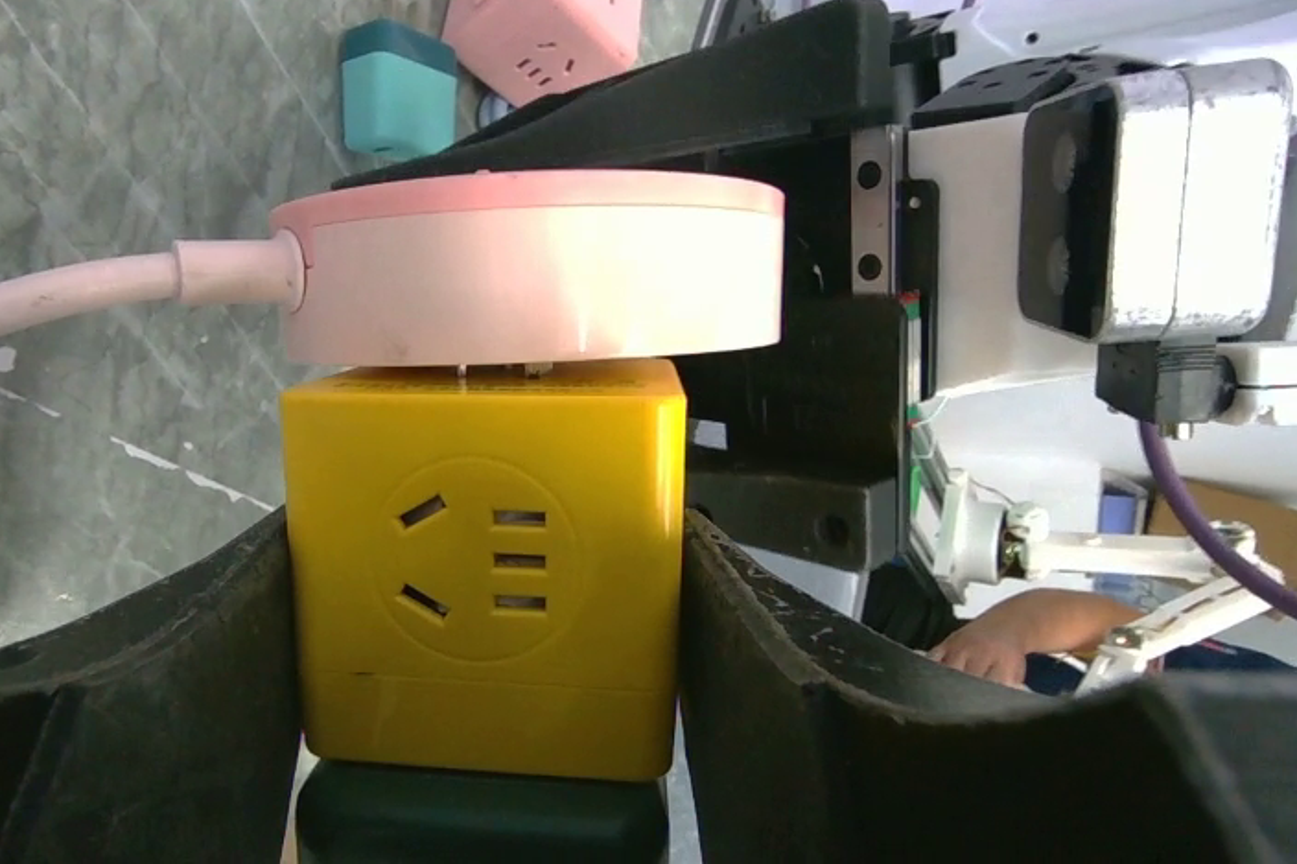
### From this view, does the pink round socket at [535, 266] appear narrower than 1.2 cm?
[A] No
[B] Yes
A

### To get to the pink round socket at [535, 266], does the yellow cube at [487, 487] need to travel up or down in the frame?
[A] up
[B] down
A

